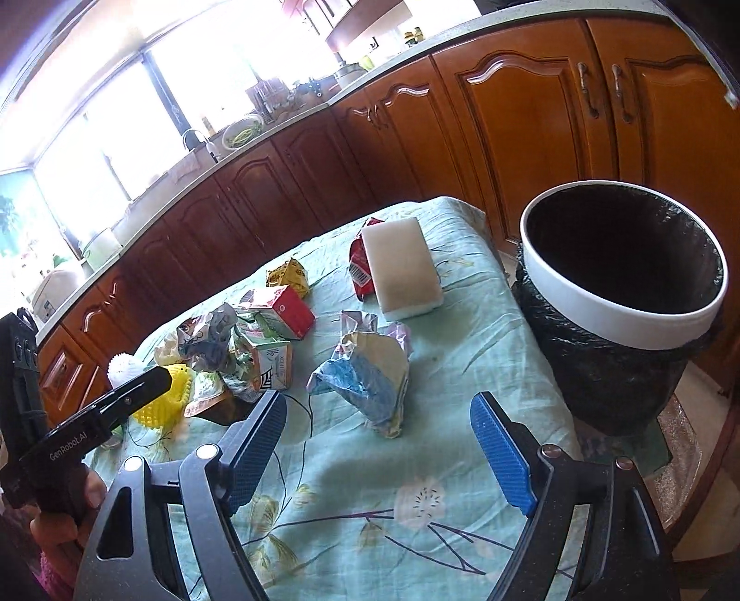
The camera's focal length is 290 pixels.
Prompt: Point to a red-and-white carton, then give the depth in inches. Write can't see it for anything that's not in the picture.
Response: 287,310, 10.3 inches

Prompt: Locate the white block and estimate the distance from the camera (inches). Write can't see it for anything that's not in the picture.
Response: 403,273, 8.4 inches

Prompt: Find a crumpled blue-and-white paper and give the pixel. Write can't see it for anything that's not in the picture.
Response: 366,375

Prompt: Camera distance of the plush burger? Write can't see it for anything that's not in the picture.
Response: can't see it

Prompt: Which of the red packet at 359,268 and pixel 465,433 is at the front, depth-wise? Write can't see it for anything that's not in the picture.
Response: Going with pixel 465,433.

